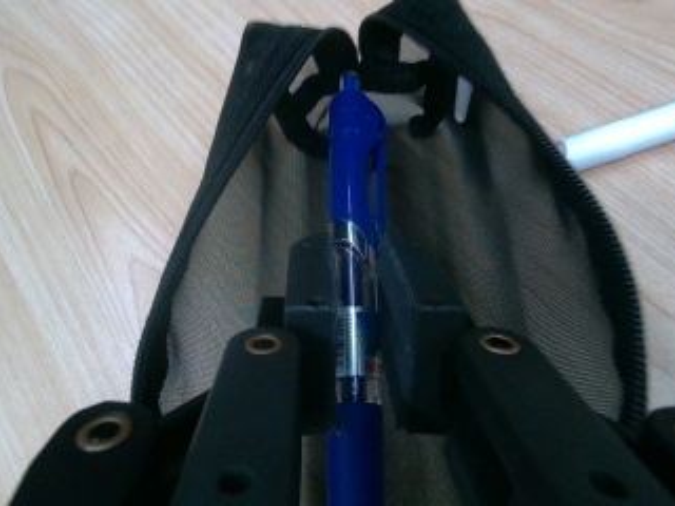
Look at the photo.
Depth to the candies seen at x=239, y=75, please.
I can't spot any candies.
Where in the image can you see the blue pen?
x=359, y=178
